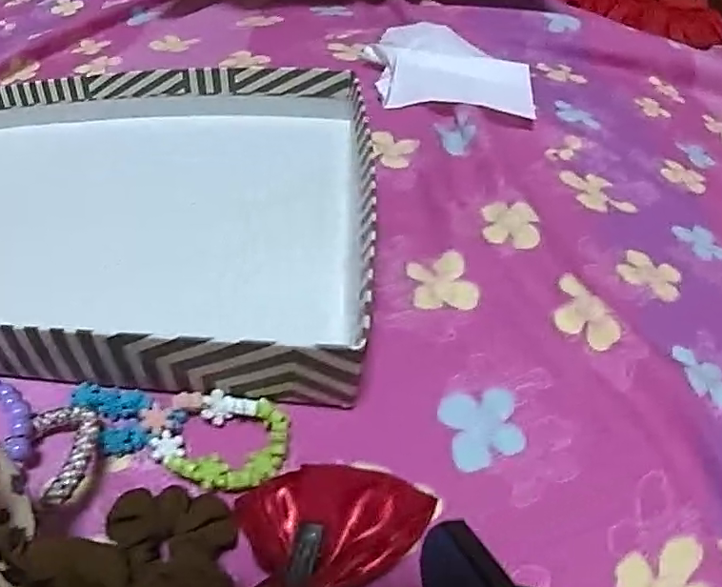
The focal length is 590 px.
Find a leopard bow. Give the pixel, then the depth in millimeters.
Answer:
[10,565], 127 millimeters

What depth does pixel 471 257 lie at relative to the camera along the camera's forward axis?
294mm

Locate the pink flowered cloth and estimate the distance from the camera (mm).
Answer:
(637, 294), 295 mm

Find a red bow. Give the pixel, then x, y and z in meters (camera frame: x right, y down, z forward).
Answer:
(324, 562), at (-0.008, 0.082, 0.168)

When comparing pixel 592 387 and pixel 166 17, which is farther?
pixel 166 17

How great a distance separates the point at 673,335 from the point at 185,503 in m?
0.252

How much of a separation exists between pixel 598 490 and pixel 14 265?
0.977 ft

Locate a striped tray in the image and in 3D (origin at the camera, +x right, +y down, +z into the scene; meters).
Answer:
[57, 354], at (-0.116, 0.023, 0.201)

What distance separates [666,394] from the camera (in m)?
0.244

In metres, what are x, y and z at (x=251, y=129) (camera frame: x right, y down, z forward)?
(-0.066, -0.107, 0.364)

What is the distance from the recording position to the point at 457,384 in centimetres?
24.1

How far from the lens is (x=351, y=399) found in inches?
8.72

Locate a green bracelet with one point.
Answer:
[232, 442]

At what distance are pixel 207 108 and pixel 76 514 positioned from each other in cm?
27.9

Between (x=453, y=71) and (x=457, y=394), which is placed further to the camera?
(x=453, y=71)

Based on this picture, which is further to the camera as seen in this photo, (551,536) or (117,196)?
(117,196)

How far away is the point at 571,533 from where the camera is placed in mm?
199

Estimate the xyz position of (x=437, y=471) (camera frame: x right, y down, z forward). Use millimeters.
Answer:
(31, 65, 212)

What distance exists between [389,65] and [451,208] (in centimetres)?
16.1

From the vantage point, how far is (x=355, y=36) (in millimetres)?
509

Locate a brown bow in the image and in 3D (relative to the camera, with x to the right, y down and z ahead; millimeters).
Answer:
(141, 573), at (-61, 82, 148)

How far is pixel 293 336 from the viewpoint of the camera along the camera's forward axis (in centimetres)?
24.9

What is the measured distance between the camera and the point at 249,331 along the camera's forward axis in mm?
249
